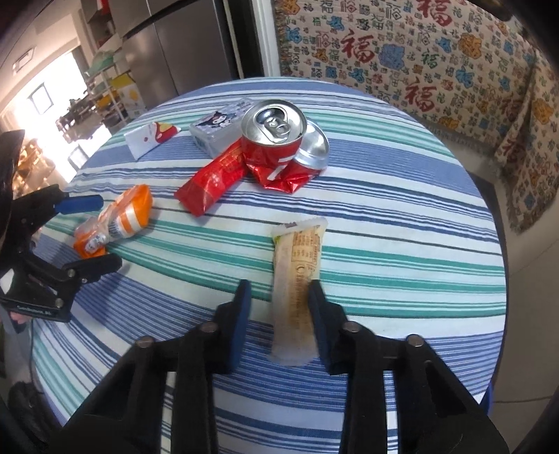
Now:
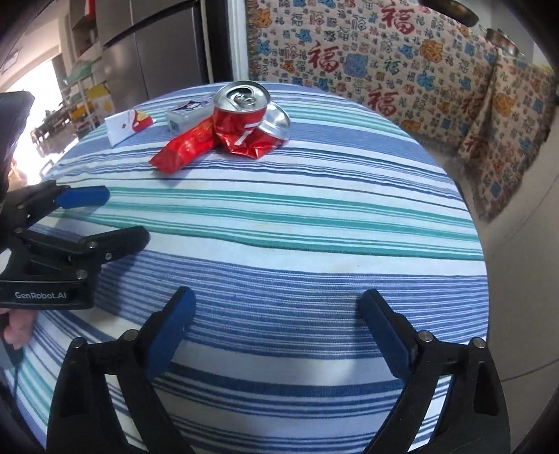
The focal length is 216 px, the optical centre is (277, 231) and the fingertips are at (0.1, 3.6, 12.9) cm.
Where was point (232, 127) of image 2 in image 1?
[264, 160]
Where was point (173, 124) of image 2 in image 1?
[198, 140]
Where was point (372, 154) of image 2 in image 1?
[413, 185]
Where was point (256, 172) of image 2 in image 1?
[291, 212]
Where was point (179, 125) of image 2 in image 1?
[205, 143]
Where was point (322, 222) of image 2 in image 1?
[356, 281]
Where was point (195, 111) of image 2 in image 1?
[222, 130]
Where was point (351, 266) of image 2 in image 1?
[377, 331]
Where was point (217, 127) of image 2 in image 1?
[248, 158]
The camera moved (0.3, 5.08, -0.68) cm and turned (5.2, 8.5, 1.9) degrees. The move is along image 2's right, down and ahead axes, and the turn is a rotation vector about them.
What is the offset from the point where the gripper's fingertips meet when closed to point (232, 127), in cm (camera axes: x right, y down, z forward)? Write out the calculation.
Same point in image 1: (264, 160)
Lens distortion: too large to triangulate
Estimated depth ≈ 16.9 cm
Right of the camera ≈ -3.9 cm
Down from the camera ≈ -9.0 cm
Offset = (right, down, depth) − fingertips = (-3.9, -9.0, 16.9) − (0.1, 3.6, 12.9) = (-4.0, -12.6, 4.0) cm
Between the fingers? no
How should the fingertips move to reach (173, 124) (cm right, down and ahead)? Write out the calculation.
Same point in image 1: (198, 140)
Lens distortion: too large to triangulate
Estimated depth ≈ 21.7 cm
Right of the camera ≈ -12.7 cm
Down from the camera ≈ -13.1 cm
Offset = (right, down, depth) − fingertips = (-12.7, -13.1, 21.7) − (0.1, 3.6, 12.9) = (-12.8, -16.7, 8.8) cm
Between the fingers? no
